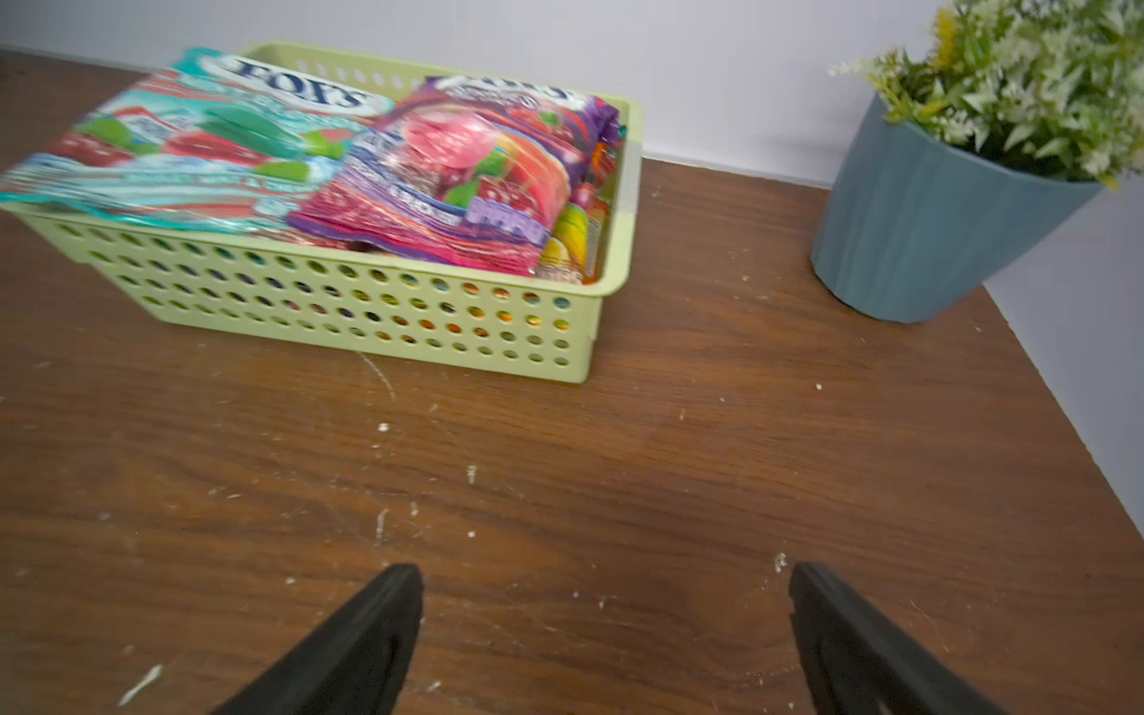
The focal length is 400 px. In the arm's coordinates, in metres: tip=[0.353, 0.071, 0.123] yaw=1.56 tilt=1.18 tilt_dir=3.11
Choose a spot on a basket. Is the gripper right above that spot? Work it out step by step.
Basket: pixel (220, 281)
Spot straight below the gripper: (570, 656)
Error right in the image ≈ -0.198 m
Error up in the image ≈ 0.147 m
Image right, in the arm's axes = (cos(yaw), sin(yaw)) = (cos(1.56), sin(1.56)) = (0.011, 1.000)
Image up, in the arm's axes = (-sin(yaw), cos(yaw)) = (-1.000, 0.011)
Move = error right × image right + error up × image up = -0.198 × (0.011, 1.000) + 0.147 × (-1.000, 0.011) = (-0.149, -0.196) m
Goal = tip + move = (0.353, 0.071) + (-0.149, -0.196) = (0.204, -0.125) m
Distance to move = √((-0.149)² + (-0.196)²) = 0.246 m
Lined up (within 0.02 m)? 0.246 ≥ 0.02, so no
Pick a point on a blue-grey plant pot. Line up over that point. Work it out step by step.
Blue-grey plant pot: pixel (931, 217)
Spot straight below the gripper: (570, 656)
Error right in the image ≈ 0.212 m
Error up in the image ≈ 0.200 m
Image right, in the arm's axes = (cos(yaw), sin(yaw)) = (cos(1.56), sin(1.56)) = (0.011, 1.000)
Image up, in the arm's axes = (-sin(yaw), cos(yaw)) = (-1.000, 0.011)
Move = error right × image right + error up × image up = 0.212 × (0.011, 1.000) + 0.200 × (-1.000, 0.011) = (-0.198, 0.214) m
Goal = tip + move = (0.353, 0.071) + (-0.198, 0.214) = (0.155, 0.285) m
Distance to move = √((-0.198)² + 0.214²) = 0.292 m
Lined up before moving (within 0.02 m)? 0.292 ≥ 0.02, so no
